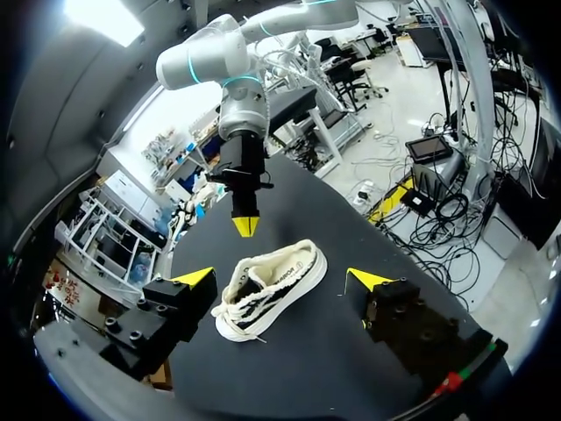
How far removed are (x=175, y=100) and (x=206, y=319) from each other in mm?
4706

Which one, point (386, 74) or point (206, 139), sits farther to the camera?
point (206, 139)

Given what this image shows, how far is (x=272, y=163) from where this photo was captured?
70.1cm

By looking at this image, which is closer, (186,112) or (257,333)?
(257,333)

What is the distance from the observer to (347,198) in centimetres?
138.1

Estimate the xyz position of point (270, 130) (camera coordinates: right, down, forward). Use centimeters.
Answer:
(-8.4, -54.3, 125.1)

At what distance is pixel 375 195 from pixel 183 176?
171.69 inches

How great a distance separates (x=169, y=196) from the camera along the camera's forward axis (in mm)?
3489

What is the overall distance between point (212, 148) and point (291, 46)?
135.34 inches

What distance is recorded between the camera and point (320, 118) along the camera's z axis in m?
1.411

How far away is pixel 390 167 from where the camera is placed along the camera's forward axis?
1.290m

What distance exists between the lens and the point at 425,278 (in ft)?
0.642

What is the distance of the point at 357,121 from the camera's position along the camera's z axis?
5.385 ft

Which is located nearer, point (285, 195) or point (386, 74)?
point (285, 195)

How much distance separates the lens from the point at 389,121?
5.351 feet

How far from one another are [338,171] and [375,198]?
52.8 centimetres

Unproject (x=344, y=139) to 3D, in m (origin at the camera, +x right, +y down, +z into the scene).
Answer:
(0.628, -0.663, 1.700)
